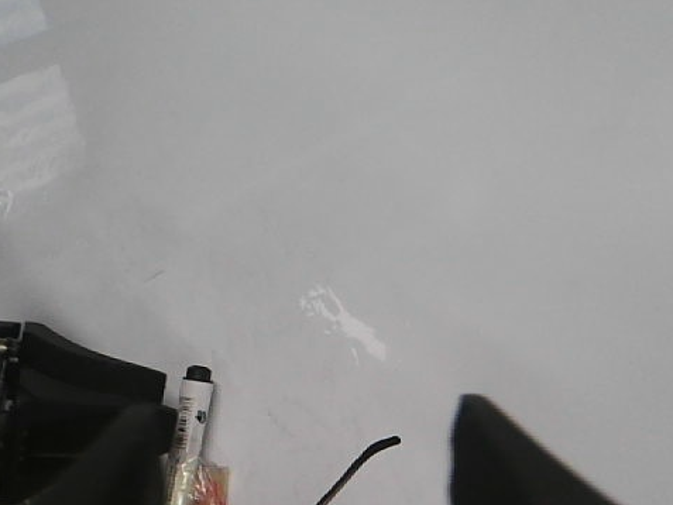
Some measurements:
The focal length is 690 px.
**Is the distance from the camera to the point at (625, 270) greater than the distance to the point at (267, 203)?**
no

**Which of the point at (107, 246) and the point at (584, 179) is the camera farther from?**
the point at (107, 246)

**Along the viewing direction, how far away is the point at (122, 64), in centimeters? A rough figure will do.**
50 cm

